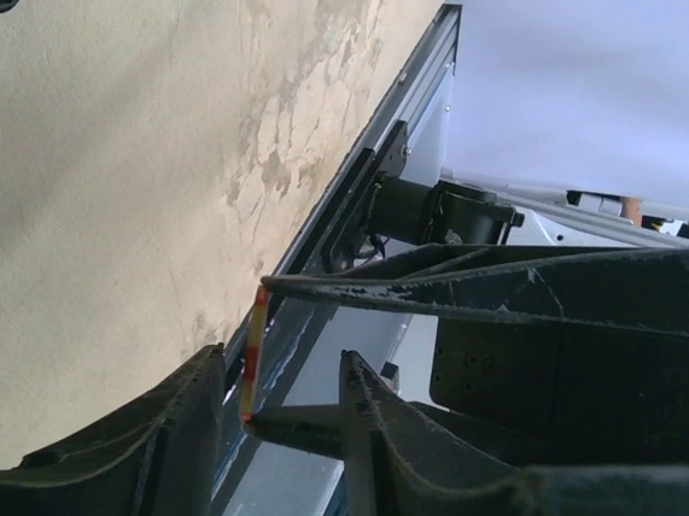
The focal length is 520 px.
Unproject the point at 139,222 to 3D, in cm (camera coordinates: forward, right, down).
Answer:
(25.0, -10.2, -1.7)

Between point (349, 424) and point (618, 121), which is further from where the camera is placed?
point (618, 121)

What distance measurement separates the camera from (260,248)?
381mm

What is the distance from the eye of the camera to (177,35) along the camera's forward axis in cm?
23.7

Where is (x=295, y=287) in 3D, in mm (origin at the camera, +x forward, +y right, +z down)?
(146, -14, 8)

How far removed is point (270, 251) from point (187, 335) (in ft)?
0.34

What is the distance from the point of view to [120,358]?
0.27m

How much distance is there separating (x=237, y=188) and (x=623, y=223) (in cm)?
69.9

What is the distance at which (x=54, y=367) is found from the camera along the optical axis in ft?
0.74

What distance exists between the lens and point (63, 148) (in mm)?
196

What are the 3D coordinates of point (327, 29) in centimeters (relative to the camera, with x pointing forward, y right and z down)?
(37.5, -1.3, -16.4)

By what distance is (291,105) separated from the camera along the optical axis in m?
0.36

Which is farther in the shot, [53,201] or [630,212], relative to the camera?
[630,212]

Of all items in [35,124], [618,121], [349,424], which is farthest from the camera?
[618,121]

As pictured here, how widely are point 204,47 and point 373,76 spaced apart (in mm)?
257

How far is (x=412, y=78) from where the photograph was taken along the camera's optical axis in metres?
0.59

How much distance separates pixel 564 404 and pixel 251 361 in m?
0.09

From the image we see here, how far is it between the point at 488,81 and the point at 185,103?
1.890ft

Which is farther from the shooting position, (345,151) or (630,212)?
(630,212)

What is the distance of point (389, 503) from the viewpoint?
61 mm

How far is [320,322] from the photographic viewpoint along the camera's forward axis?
53.6 cm

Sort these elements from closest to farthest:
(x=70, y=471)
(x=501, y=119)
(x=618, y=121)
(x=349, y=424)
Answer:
1. (x=70, y=471)
2. (x=349, y=424)
3. (x=618, y=121)
4. (x=501, y=119)

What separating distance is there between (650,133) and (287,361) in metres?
0.57
